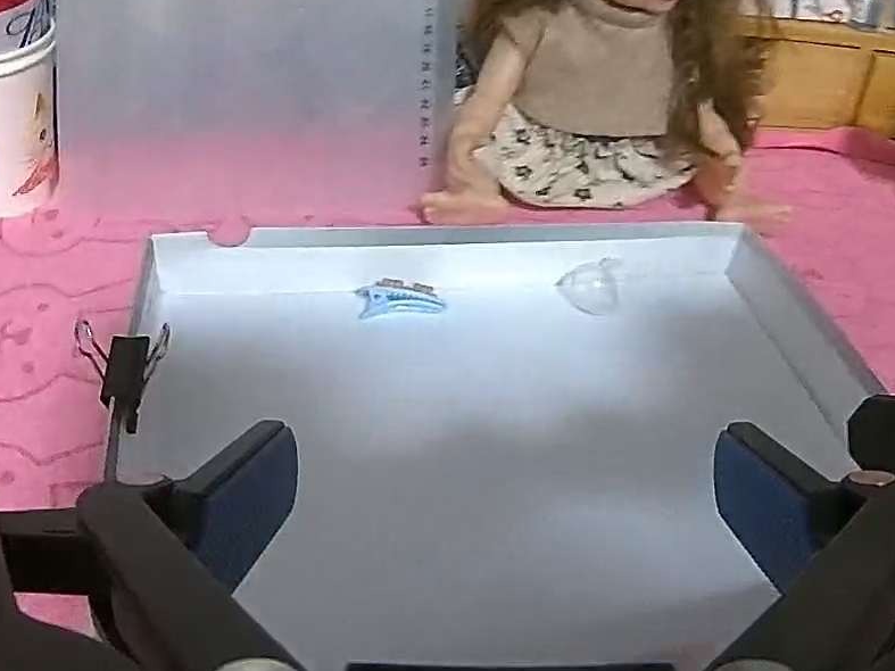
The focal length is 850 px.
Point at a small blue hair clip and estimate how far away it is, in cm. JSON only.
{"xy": [399, 299], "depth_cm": 38.7}
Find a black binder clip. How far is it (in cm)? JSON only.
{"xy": [126, 370], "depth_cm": 28.9}
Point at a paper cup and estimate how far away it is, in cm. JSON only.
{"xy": [0, 130], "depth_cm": 38.9}
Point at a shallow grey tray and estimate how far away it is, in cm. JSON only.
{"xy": [789, 299], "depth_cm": 40.2}
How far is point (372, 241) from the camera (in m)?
0.395
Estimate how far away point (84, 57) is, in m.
0.412
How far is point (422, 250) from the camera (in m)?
0.401
